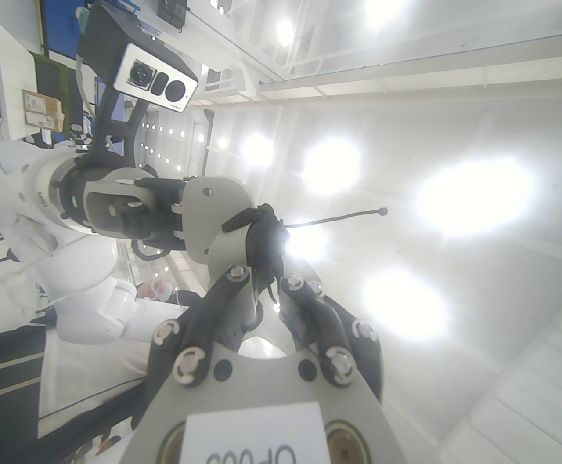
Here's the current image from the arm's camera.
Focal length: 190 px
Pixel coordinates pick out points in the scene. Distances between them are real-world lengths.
Q1. how far away is point (x=463, y=443) from point (x=309, y=37)
Use a full sentence.
A1. Taking depth into account, point (x=309, y=37) and point (x=463, y=443) are 30.3 ft apart.

Q2. Roughly how far is point (x=362, y=443) from point (x=381, y=30) in the actual scene? Use a full sentence.
A2. The 3D distance between point (x=362, y=443) and point (x=381, y=30) comes to 19.7 ft.

Q3. quick q: point (x=309, y=37) farther from cam than point (x=416, y=384)?
A3. Yes

Q4. Quick one: depth of point (x=394, y=367)? Use a full sentence.
A4. Looking through the camera, point (x=394, y=367) is about 14.2 ft away.

Q5. At what distance from the camera does point (x=463, y=443) appear? Use a full sentence.
A5. The camera sees point (x=463, y=443) at a depth of 12.0 ft.

Q6. Find the distance between point (x=381, y=30) and the camera. Use a full sentence.
A6. By my estimate, point (x=381, y=30) is 12.8 ft from the camera.

Q7. Which of the two, point (x=432, y=218) or point (x=362, y=443), is further from the camera? Use a full sentence.
A7. Out of point (x=432, y=218) and point (x=362, y=443), the one further from the camera is point (x=432, y=218).

